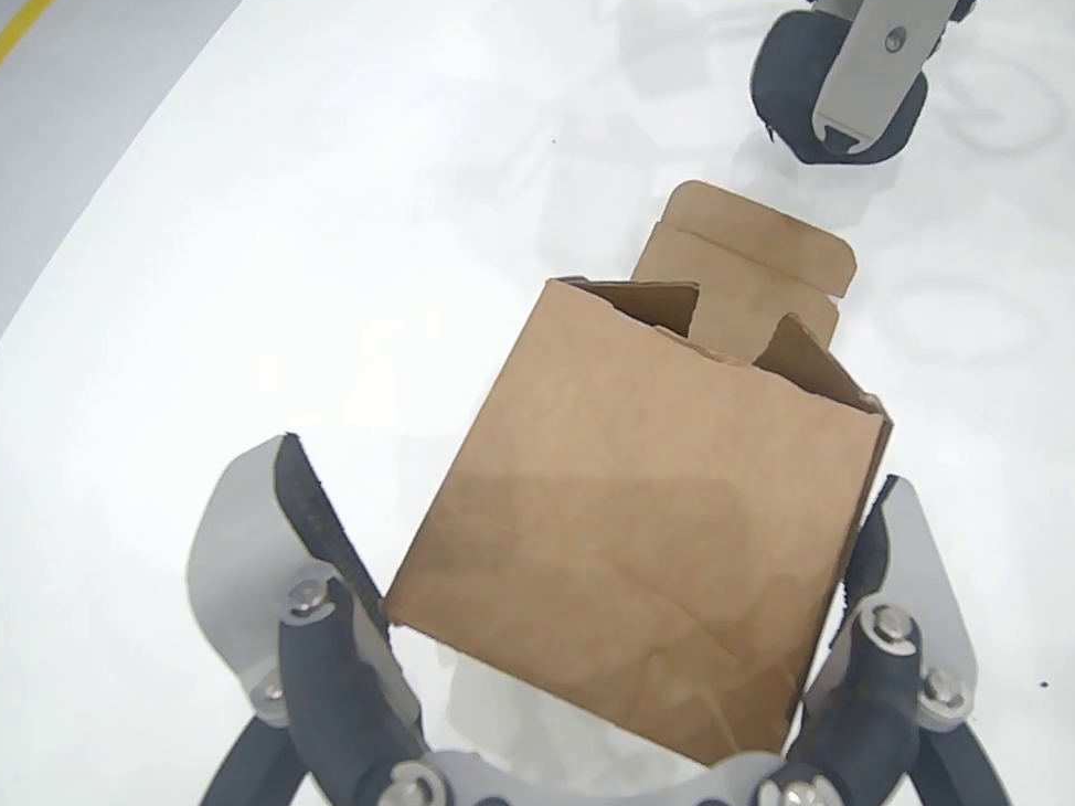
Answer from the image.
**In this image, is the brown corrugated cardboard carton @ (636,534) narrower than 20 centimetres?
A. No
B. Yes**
B

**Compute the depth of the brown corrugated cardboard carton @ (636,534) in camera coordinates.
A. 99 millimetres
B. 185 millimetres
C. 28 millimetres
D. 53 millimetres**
A

